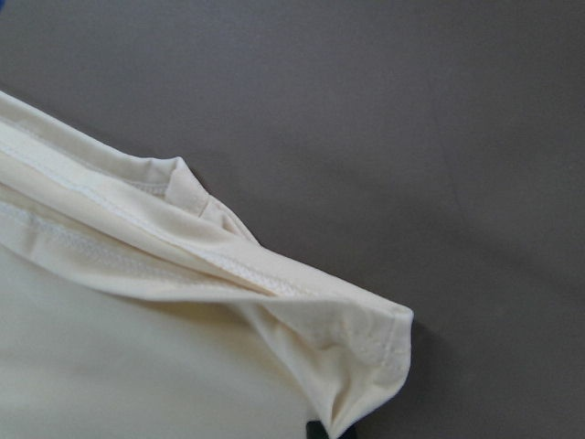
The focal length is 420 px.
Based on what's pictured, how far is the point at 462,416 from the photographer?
0.170 m

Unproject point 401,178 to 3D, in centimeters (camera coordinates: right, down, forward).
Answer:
(4.4, -1.6, 17.3)

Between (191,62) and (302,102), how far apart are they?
54 millimetres

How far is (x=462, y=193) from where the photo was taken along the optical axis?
0.168 metres

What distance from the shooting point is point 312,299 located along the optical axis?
6.19 inches

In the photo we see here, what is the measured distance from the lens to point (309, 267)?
0.170 meters

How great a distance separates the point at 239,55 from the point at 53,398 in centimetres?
18.3

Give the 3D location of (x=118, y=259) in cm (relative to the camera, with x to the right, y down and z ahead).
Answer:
(-7.6, 1.8, 18.3)

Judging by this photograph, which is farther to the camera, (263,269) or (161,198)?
(161,198)

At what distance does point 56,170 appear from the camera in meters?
0.188

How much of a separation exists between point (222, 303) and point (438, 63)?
5.15 inches

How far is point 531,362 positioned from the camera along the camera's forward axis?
0.164 metres

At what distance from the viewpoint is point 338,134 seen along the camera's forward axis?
0.177 metres

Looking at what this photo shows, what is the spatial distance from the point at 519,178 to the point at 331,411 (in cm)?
11.5

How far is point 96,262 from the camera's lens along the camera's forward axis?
0.609ft

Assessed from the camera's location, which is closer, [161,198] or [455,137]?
[455,137]

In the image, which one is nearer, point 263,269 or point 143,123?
point 263,269

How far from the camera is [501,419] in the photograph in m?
0.167

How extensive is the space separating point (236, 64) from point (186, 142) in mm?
41

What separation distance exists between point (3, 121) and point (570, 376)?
0.895 ft

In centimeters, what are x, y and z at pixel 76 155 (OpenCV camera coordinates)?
(-10.3, -3.0, 19.9)
